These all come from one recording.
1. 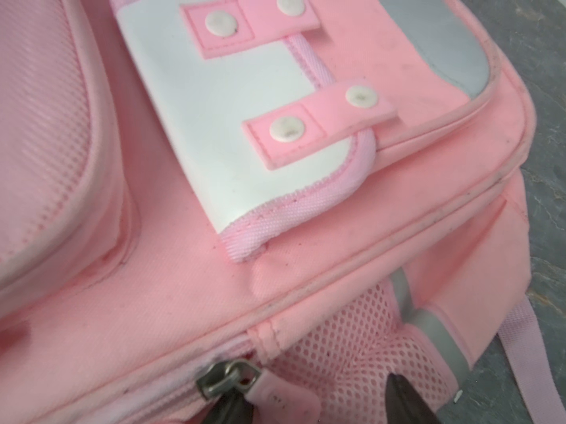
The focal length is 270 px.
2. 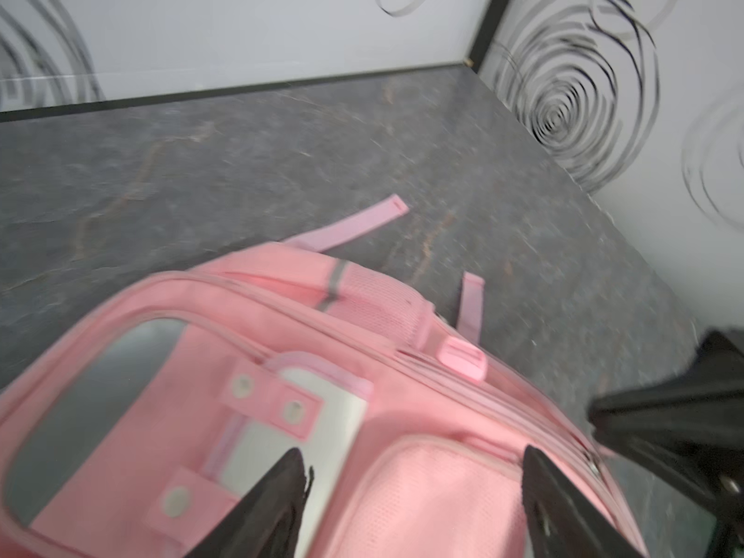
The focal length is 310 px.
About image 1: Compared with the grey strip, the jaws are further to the left in the image.
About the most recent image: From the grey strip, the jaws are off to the right as seen in the photo.
